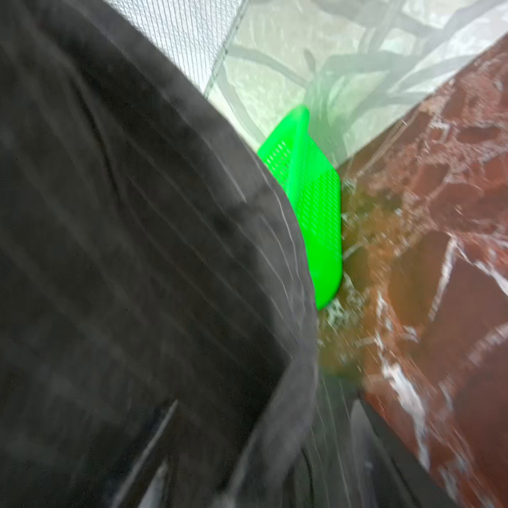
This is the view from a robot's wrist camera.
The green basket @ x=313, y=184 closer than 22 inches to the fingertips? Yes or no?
Yes

